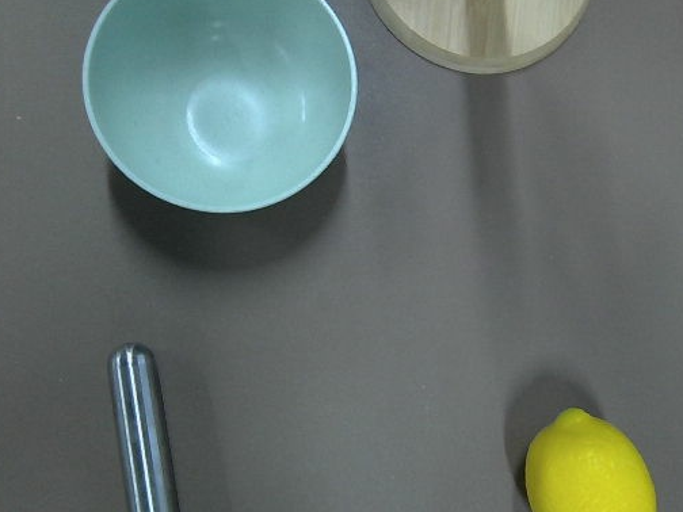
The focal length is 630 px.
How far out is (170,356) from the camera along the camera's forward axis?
0.356 m

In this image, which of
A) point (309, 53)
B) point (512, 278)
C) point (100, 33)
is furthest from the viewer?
point (512, 278)

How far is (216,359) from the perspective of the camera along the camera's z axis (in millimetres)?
358

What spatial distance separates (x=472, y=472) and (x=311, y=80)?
24.2cm

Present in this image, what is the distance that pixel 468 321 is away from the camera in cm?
36.8

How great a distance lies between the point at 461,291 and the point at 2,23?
0.308 meters

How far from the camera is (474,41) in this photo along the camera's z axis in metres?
0.379

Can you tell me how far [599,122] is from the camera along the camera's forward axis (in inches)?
15.25

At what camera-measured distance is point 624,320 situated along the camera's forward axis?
0.374 metres

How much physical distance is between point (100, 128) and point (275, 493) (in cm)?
21.5

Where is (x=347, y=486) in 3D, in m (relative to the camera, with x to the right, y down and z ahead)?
(0.003, 0.132, 0.354)

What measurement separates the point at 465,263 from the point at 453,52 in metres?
0.127

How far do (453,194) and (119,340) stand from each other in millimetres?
210

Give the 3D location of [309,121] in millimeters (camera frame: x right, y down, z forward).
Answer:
(-18, -75, 354)

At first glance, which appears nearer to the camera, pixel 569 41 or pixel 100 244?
pixel 100 244

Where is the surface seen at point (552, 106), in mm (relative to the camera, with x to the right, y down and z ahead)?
(131, -93, 387)

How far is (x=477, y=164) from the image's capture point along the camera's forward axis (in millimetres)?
380

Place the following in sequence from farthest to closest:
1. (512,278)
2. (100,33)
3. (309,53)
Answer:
(512,278) → (309,53) → (100,33)

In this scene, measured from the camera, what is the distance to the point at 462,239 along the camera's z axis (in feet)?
1.226

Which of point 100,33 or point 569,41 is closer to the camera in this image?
point 100,33

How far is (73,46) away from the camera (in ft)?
1.226

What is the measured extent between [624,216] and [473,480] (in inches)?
7.31
